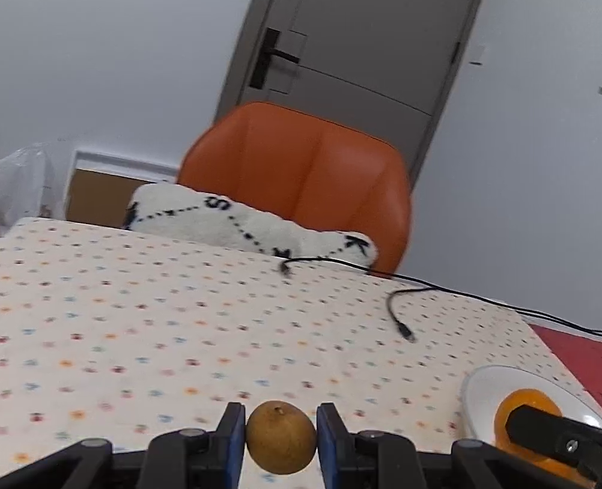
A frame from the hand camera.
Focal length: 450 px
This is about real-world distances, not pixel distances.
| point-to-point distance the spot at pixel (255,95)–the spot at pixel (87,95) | 2.1 feet |
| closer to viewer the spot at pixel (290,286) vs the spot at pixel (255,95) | the spot at pixel (290,286) |
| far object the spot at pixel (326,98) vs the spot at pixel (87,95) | the spot at pixel (326,98) |
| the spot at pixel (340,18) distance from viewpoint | 5.2 feet |
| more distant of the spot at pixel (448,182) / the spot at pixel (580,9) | the spot at pixel (448,182) |
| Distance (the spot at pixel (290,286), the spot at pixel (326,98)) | 4.5 feet |
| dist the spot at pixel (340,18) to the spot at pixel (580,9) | 2.9 feet |
